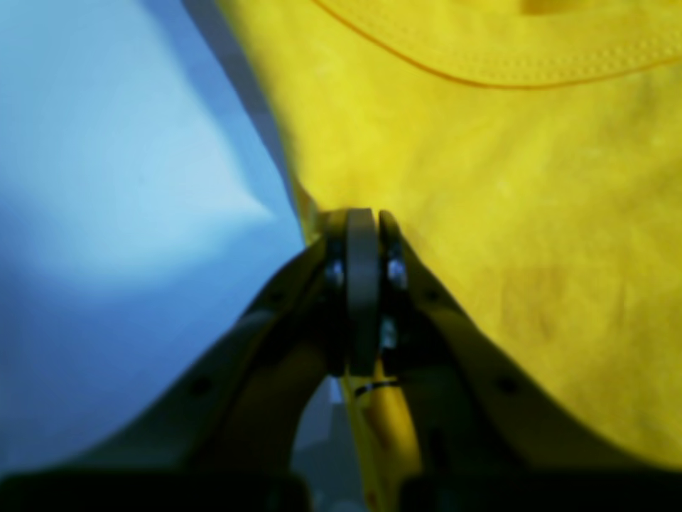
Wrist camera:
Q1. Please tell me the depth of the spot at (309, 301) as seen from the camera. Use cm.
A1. 8.8 cm or so.

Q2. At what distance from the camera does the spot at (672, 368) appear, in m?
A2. I'd say 0.151 m.

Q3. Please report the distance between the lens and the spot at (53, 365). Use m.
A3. Maybe 0.117 m.

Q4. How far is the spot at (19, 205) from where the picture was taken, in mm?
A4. Estimated at 109 mm.

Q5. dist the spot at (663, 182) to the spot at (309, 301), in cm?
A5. About 15.4 cm.

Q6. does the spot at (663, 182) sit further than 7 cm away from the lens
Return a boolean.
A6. true

